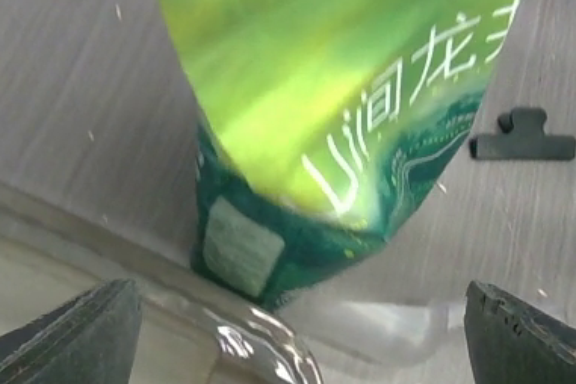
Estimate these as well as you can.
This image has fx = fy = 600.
[request] Along the approach direction, how far is the green bag near (337, 73) past the fingertips in millimetres?
[reply] about 112mm
[request] Along the approach direction, how far is the black clip near (522, 141) past the fingertips in millimetres?
[reply] about 296mm
[request] Compute the lateral displacement of the green bag near (337, 73) from the center of the fingertips. Answer in millimetres.
[reply] right: 14mm
[request] need to line the fingers up with the black clip near (522, 141), which way, left or right?
[reply] right
